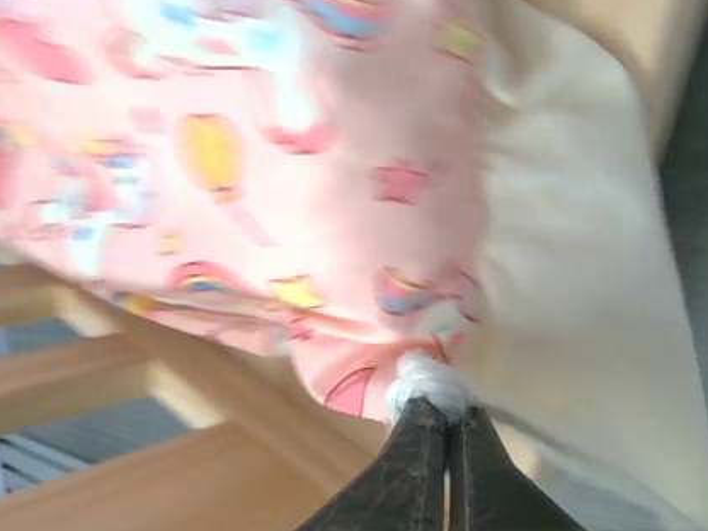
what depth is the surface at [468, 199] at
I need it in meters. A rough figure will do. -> 0.15 m
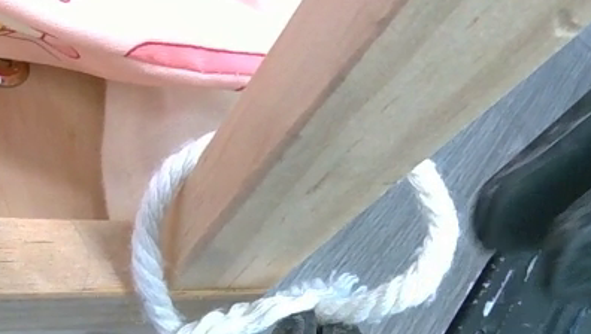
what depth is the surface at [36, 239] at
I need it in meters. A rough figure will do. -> 0.12 m
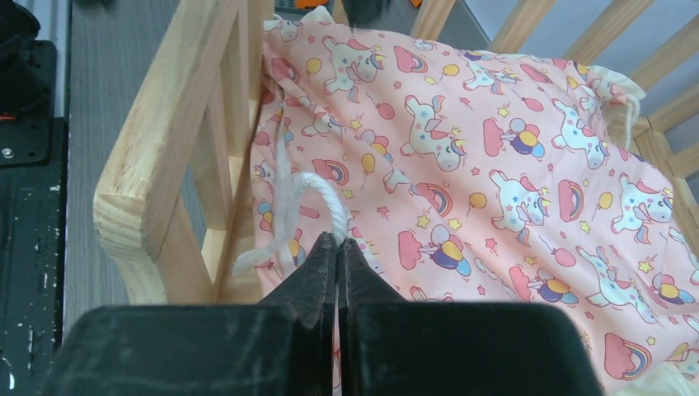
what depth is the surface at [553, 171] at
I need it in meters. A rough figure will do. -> 0.29 m
